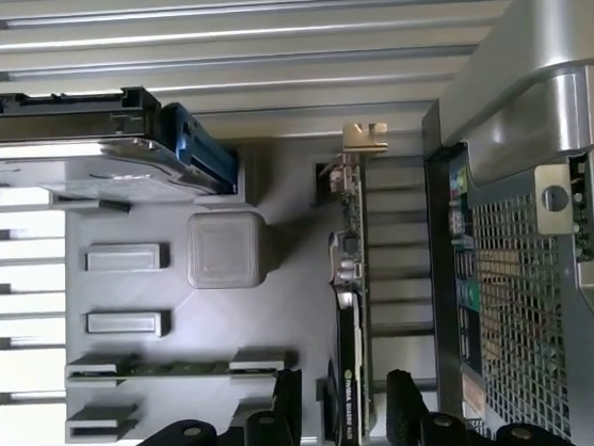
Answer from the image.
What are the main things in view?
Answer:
A graphics card, a hard drive, a grey tray, a metal computer case and black gripper fingers
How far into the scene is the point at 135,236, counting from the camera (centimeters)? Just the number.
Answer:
30.7
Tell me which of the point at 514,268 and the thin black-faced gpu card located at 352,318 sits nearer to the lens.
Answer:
point at 514,268
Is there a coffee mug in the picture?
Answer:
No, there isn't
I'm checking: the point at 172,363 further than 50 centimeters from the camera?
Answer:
No.
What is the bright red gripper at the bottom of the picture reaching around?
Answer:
The gripper is black, not bright red, and its fingers are on either side of an upright card.
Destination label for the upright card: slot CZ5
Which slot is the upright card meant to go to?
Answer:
The upright card is meant to go to slot CZ5.
